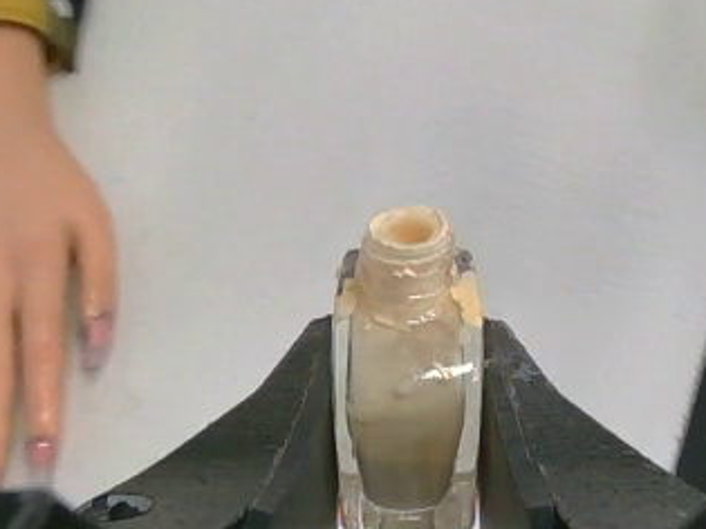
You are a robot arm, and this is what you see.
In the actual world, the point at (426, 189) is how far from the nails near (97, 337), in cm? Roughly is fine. 17 centimeters.
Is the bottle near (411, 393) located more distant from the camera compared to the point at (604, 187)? No.
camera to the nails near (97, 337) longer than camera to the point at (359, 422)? Yes.
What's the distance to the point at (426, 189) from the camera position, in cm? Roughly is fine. 45 centimeters.
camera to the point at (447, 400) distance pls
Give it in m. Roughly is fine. 0.11 meters.
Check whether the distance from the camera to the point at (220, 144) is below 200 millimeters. No.
